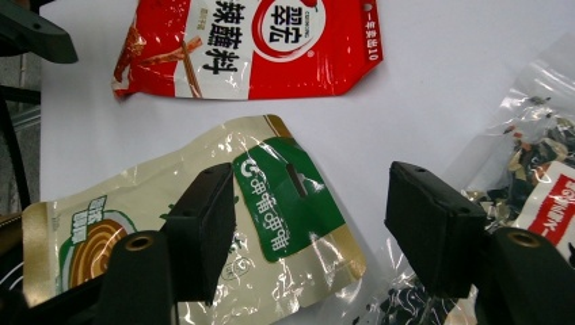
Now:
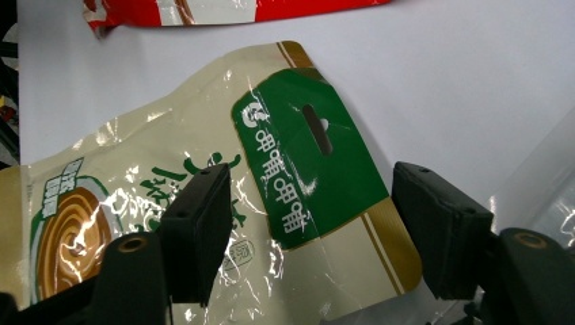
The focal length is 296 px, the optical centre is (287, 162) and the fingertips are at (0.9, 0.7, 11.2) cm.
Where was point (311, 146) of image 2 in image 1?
[292, 191]
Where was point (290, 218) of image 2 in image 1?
[277, 240]
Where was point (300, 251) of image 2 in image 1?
[284, 262]
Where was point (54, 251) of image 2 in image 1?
[88, 269]
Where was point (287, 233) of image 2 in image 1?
[275, 250]
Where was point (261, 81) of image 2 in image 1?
[254, 144]
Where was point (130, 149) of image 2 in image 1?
[150, 190]
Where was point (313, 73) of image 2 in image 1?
[292, 141]
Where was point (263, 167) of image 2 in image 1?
[257, 205]
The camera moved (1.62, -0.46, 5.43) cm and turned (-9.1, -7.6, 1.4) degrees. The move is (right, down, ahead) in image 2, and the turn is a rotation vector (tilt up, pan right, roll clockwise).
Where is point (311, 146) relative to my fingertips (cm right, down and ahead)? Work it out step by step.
Match in image 1: (292, 191)
Lens distortion: small
Corrected for the turn = (292, 191) rotated by (9.1, 7.6, -1.4) degrees = (332, 143)
Parallax in x = 332 - 311 = 21 px
Pixels from centre = 332 - 287 = 45 px
Depth = (focal length * move right - pixels from centre * move ahead) / parallax = (296 * 1.62 - 45 * 5.43) / 21 = (479.52 - 244.35) / 21 = 235.17 / 21 = 11.2 cm
Right of the camera = (x - centre x) * depth / focal length = (311 - 287) * 11.2 / 296 = 0.9 cm
Down from the camera = (y - centre y) * depth / focal length = (146 - 162) * 11.2 / 296 = -0.6 cm
Offset = (right, down, depth) - fingertips = (0.9, -0.6, 11.2) - (0.9, 0.7, 11.2) = (0.0, -1.3, 0.0) cm
Between the fingers? maybe
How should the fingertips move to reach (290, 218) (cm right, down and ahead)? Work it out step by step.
Match in image 1: (277, 240)
Lens distortion: small
Corrected for the turn = (277, 240) rotated by (9.1, 7.6, -1.4) degrees = (317, 191)
Parallax in x = 317 - 290 = 27 px
Pixels from centre = 317 - 287 = 30 px
Depth = (focal length * move right - pixels from centre * move ahead) / parallax = (296 * 1.62 - 30 * 5.43) / 27 = (479.52 - 162.9) / 27 = 316.62 / 27 = 11.7 cm
Right of the camera = (x - centre x) * depth / focal length = (290 - 287) * 11.7 / 296 = 0.1 cm
Down from the camera = (y - centre y) * depth / focal length = (218 - 162) * 11.7 / 296 = 2.2 cm
Offset = (right, down, depth) - fingertips = (0.1, 2.2, 11.7) - (0.9, 0.7, 11.2) = (-0.8, 1.5, 0.5) cm
Between the fingers? maybe
